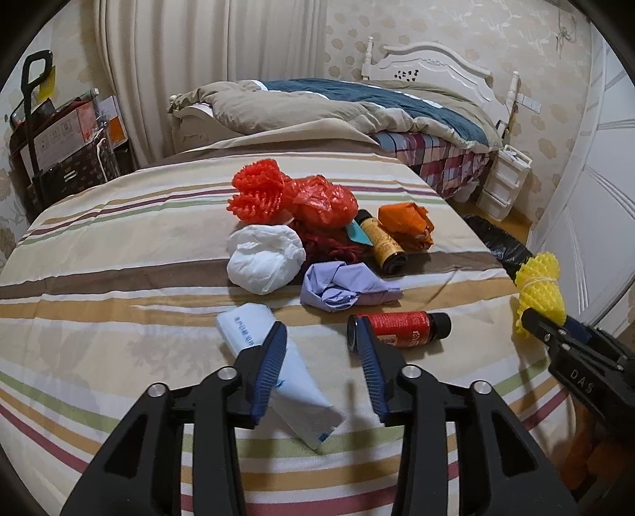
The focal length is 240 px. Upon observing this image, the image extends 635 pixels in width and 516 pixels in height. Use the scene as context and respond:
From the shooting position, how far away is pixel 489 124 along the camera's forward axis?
1.231 meters

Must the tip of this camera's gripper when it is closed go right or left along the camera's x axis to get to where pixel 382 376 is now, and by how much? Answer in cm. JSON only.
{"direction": "right", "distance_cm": 2.2}

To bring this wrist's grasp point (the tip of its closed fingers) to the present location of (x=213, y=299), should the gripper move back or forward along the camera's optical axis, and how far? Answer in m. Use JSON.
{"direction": "forward", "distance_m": 0.037}

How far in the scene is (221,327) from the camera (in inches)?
5.19

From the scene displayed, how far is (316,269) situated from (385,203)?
0.152 meters

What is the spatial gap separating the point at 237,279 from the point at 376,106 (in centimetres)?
57.2

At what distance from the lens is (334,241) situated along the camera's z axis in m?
0.180

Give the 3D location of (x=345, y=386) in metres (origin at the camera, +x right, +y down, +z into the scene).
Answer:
(0.016, 0.071, 0.133)

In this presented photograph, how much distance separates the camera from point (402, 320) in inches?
5.56

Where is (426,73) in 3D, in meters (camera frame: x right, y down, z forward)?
(0.984, -1.763, 1.527)

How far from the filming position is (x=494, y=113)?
1.291 metres

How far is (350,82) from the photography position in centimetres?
159.2

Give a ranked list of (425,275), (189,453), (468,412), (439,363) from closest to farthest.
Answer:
(468,412), (189,453), (439,363), (425,275)

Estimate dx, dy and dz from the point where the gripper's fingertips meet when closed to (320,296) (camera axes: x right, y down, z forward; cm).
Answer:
(0.1, -1.5, 3.2)

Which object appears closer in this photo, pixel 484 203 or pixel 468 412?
pixel 468 412

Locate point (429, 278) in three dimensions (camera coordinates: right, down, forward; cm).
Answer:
(9.6, 1.0, 19.6)

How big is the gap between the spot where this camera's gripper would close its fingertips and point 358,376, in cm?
4.1

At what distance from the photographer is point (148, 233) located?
21.1 cm

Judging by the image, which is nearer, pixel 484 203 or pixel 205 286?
pixel 205 286

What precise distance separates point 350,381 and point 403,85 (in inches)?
90.53

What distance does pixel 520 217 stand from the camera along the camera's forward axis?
5.168 ft

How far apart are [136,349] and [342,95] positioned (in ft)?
2.870

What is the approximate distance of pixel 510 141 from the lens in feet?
4.396

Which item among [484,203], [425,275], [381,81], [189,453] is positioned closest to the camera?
[189,453]

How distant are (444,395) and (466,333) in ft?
0.387

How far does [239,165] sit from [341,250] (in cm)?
23.7

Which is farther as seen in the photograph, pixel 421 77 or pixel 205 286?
pixel 421 77
